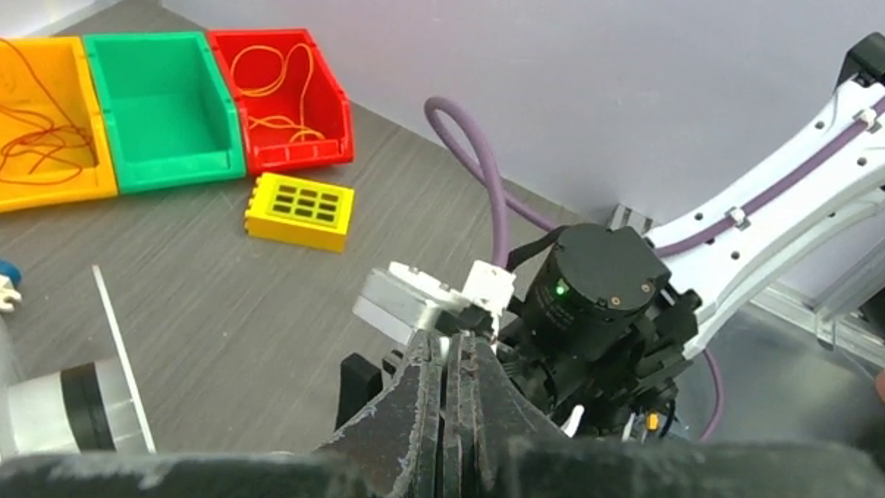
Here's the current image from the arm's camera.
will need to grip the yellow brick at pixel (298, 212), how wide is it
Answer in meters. Around 0.068 m
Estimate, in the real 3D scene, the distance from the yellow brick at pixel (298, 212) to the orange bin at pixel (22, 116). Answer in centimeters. Around 30.8 cm
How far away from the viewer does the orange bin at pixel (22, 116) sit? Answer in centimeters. Around 65.3 cm
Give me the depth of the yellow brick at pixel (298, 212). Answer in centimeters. Around 64.4 cm
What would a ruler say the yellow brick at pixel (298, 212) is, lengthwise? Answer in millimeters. Around 99 mm
